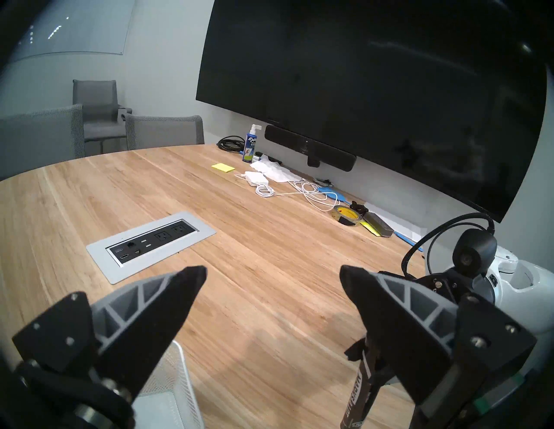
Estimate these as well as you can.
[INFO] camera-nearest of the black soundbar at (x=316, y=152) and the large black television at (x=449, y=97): The large black television.
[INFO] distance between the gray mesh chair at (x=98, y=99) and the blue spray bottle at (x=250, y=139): 1833 mm.
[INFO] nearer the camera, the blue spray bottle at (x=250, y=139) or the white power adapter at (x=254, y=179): The white power adapter.
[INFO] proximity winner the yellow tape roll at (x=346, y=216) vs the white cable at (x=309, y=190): The yellow tape roll.
